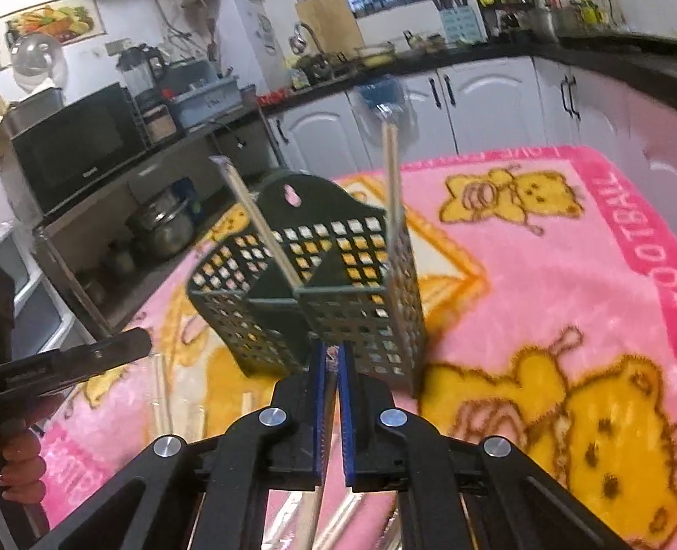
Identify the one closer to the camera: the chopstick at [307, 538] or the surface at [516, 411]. chopstick at [307, 538]
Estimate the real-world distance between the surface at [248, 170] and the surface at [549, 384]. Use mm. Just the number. 1775
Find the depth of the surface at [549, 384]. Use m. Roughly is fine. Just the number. 0.20
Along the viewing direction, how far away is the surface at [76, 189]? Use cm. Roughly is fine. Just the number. 71
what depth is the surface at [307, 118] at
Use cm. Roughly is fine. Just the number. 146
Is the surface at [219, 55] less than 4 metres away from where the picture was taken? Yes.
